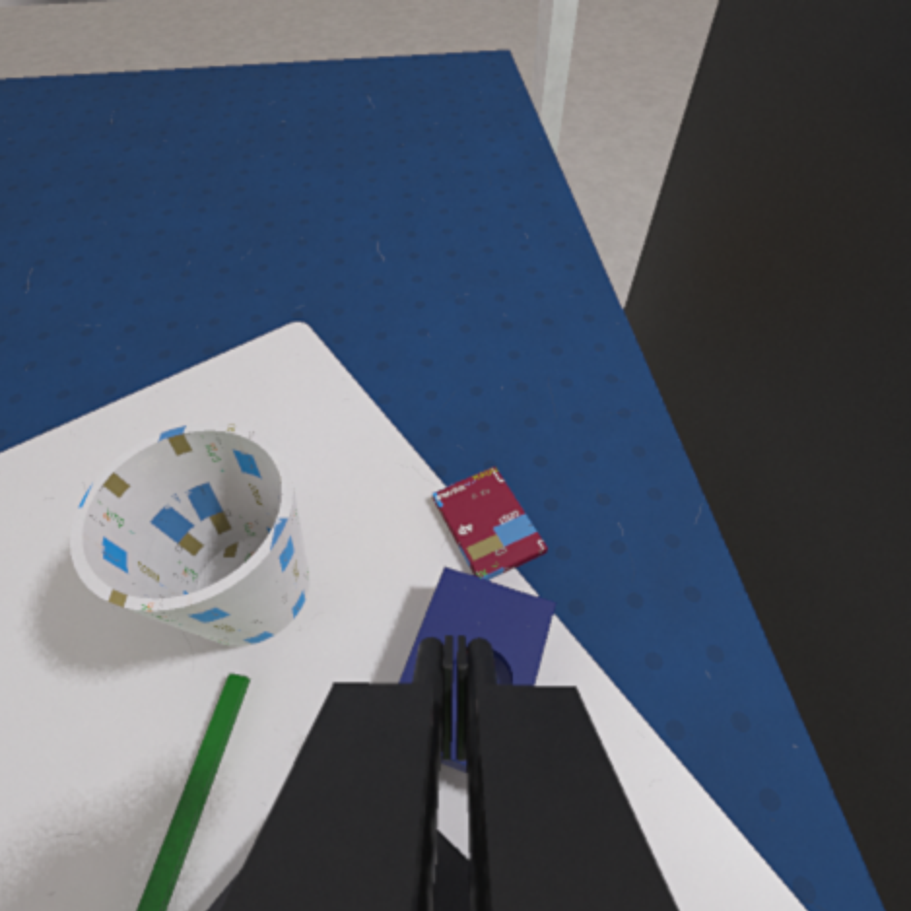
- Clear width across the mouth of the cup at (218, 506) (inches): 3.3
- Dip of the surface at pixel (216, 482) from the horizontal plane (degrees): 82
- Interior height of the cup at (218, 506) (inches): 3.4
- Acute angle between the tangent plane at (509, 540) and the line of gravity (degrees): 90
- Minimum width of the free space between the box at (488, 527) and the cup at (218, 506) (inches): 3.2
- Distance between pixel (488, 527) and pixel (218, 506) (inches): 5.9
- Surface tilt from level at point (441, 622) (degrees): 0
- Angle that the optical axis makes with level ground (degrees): 54
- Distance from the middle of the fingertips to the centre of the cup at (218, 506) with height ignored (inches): 5.7
